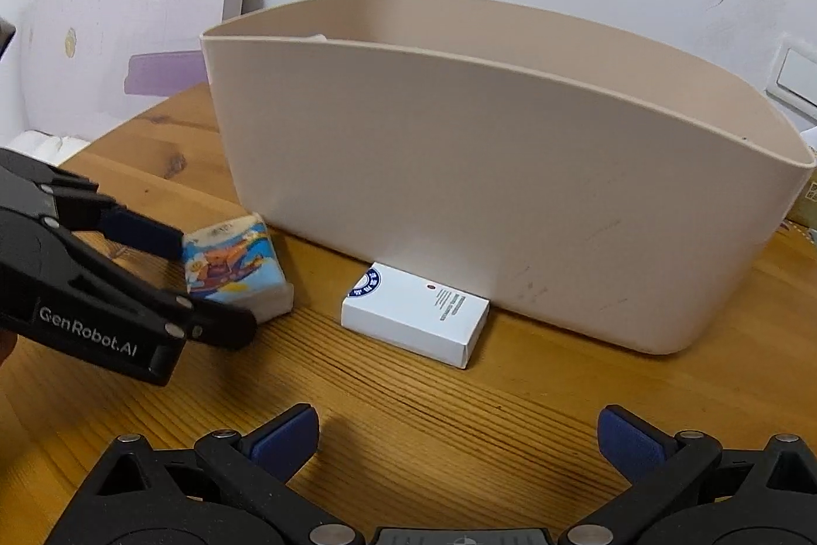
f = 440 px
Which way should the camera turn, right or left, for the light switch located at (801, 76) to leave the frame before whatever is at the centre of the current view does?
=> left
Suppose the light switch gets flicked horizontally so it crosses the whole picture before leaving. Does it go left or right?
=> left
